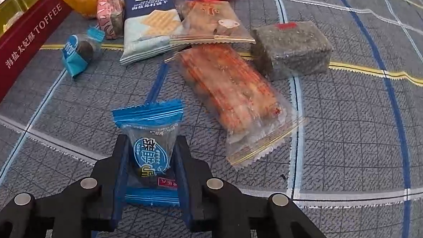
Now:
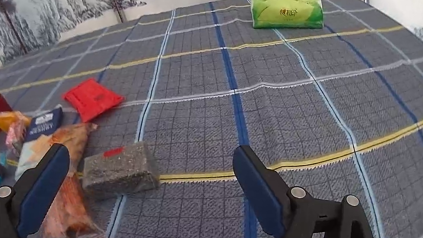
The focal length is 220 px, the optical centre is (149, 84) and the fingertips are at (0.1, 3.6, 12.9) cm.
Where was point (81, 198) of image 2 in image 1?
[261, 75]
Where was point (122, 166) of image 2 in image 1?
[307, 39]
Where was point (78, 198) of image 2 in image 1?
[258, 74]
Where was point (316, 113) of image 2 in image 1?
[409, 48]
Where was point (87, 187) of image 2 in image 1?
[275, 57]
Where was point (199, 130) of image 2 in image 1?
[339, 29]
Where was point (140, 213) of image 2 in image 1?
[319, 95]
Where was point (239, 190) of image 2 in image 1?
[384, 85]
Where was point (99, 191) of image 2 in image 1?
[283, 65]
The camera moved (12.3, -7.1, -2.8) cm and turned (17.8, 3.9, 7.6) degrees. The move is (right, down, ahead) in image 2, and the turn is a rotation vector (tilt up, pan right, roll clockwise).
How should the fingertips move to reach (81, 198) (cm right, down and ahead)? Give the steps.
Match in image 1: (261, 75)
Lens distortion: too large to triangulate
Estimated depth ≈ 16.4 cm
Right of the camera ≈ -5.8 cm
Down from the camera ≈ 9.8 cm
Offset = (right, down, depth) - fingertips = (-5.8, 9.8, 16.4) - (0.1, 3.6, 12.9) = (-5.9, 6.2, 3.5) cm
Is that point where the fingertips would close? no
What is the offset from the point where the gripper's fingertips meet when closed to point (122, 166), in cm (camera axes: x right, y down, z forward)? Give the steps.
Match in image 1: (307, 39)
Lens distortion: too large to triangulate
Estimated depth ≈ 16.7 cm
Right of the camera ≈ -2.2 cm
Down from the camera ≈ 6.5 cm
Offset = (right, down, depth) - fingertips = (-2.2, 6.5, 16.7) - (0.1, 3.6, 12.9) = (-2.3, 2.9, 3.8) cm
Is that point where the fingertips would close? no
